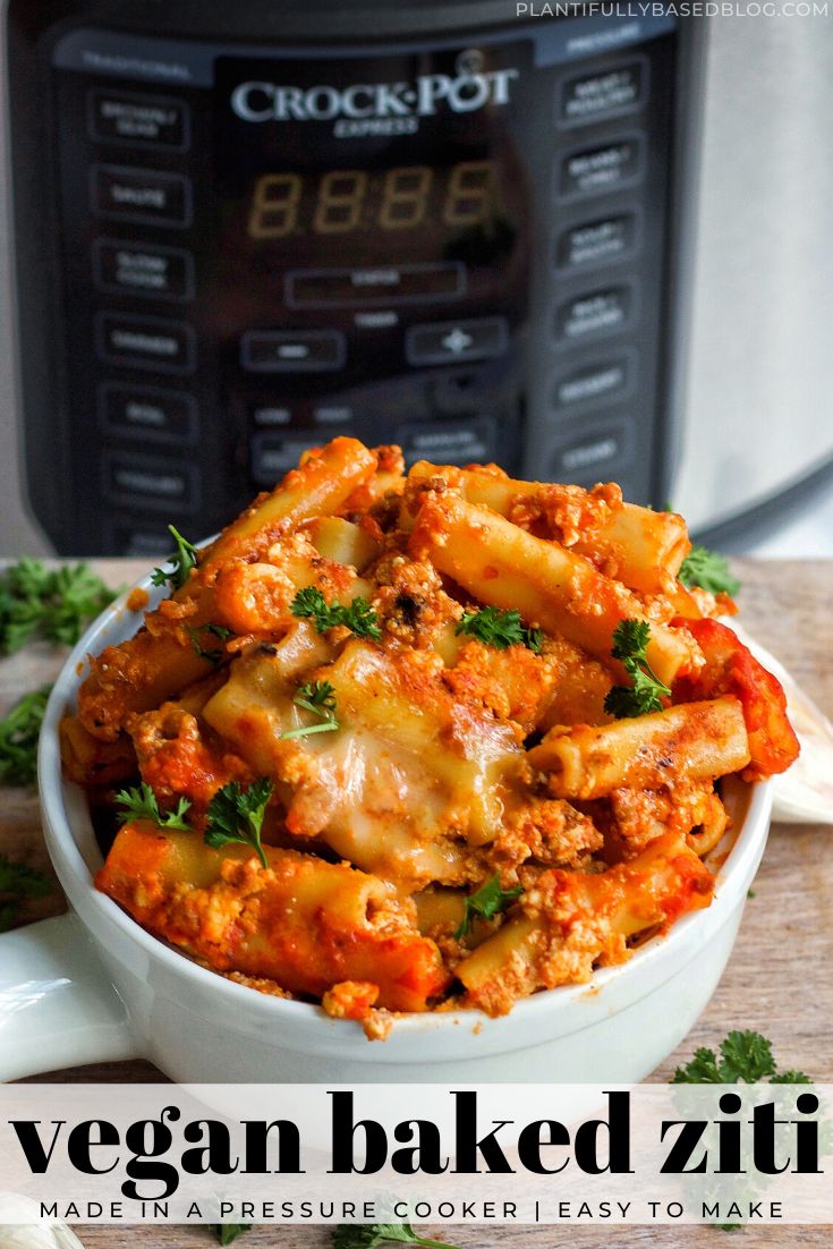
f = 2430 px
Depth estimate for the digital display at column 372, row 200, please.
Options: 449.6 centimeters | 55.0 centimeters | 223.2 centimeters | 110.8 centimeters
55.0 centimeters
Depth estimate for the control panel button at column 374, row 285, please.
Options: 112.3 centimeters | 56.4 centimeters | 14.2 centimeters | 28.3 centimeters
56.4 centimeters
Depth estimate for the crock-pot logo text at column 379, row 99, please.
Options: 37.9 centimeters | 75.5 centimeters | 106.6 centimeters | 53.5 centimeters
53.5 centimeters
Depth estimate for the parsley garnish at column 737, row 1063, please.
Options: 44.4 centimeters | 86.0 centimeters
44.4 centimeters
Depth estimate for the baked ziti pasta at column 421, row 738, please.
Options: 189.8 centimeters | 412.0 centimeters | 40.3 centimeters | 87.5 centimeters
40.3 centimeters
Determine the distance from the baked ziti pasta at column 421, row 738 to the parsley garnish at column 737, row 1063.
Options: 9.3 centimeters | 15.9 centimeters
9.3 centimeters
